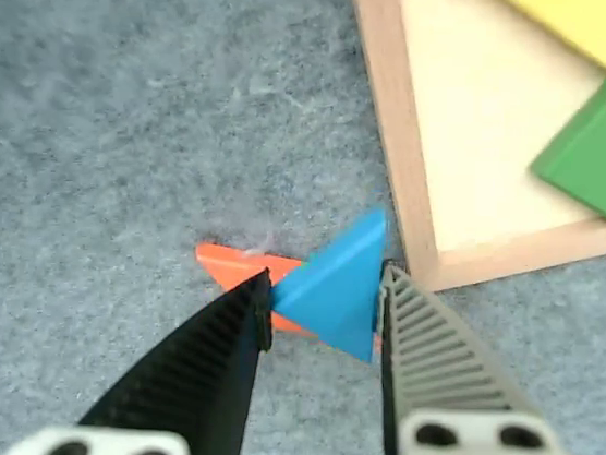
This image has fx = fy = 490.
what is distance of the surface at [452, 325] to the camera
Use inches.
3.9 in.
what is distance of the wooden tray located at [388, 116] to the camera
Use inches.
5.0 in.
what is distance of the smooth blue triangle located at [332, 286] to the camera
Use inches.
4.7 in.
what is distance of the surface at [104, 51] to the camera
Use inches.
4.9 in.
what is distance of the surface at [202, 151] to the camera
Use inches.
5.6 in.
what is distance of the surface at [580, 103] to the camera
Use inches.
5.3 in.
